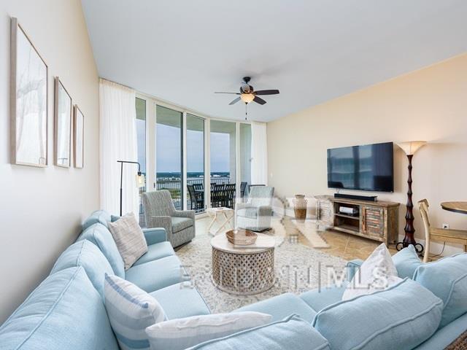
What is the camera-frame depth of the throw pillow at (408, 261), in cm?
121.6
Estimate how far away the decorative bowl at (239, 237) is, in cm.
247.7
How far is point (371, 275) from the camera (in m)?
1.11
